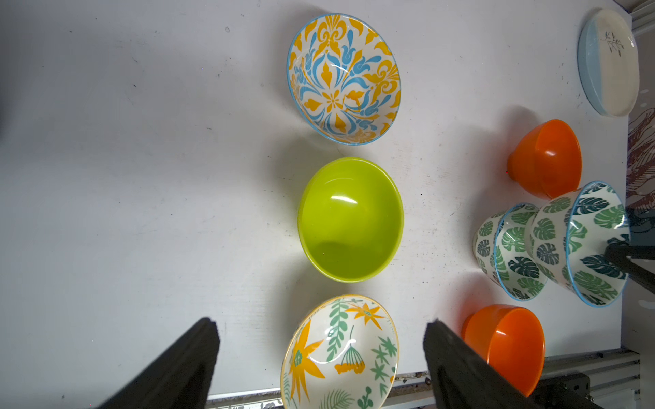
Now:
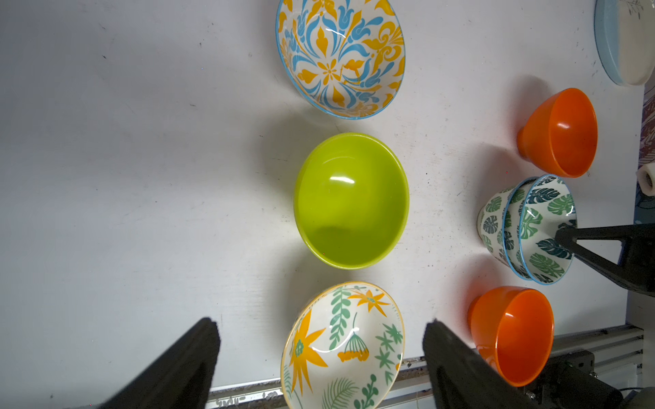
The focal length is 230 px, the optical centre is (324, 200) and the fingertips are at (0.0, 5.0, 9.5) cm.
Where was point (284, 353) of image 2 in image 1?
[284, 362]
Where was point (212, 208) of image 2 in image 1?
[221, 221]
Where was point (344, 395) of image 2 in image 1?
[340, 406]
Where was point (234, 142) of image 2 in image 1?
[244, 162]
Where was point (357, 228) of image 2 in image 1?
[355, 244]
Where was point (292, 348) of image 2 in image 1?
[292, 357]
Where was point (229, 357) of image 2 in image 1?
[230, 365]
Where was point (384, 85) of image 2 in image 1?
[382, 114]
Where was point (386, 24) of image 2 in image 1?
[384, 62]
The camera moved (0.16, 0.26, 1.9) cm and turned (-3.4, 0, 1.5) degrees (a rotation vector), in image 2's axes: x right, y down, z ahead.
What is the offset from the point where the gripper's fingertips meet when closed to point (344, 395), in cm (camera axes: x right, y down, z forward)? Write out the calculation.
Match in image 1: (340, 406)
Lens distortion: small
Corrected for the turn = (340, 406) rotated by (3.4, 0, -1.5) degrees = (344, 382)
Disparity in y = 382 - 395 = -13 px
Pixels from centre = 382 - 200 = 182 px
Depth = (focal length · move down - pixels from centre · move ahead) / disparity = (230 · 0.26 - 182 · 1.9) / (-13) = (59.8 - 345.8) / (-13) = -286 / (-13) = 22.0 cm
Right of the camera ≈ 1.9 cm
Down from the camera ≈ 17.6 cm
Offset = (right, down, depth) - fingertips = (1.9, 17.6, 22.0) - (0.0, 5.0, 9.5) = (1.9, 12.6, 12.5) cm
Between the fingers? no
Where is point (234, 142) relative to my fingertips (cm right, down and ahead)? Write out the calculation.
Match in image 1: (244, 162)
Lens distortion: small
Corrected for the turn = (244, 162) rotated by (3.4, 0, -1.5) degrees = (242, 150)
Disparity in x = 242 - 234 = 8 px, too small to triangulate
Depth ≈ 22.0 cm
Right of the camera ≈ -8.6 cm
Down from the camera ≈ -5.2 cm
Offset = (right, down, depth) - fingertips = (-8.6, -5.2, 22.0) - (0.0, 5.0, 9.5) = (-8.6, -10.2, 12.5) cm
Between the fingers? no
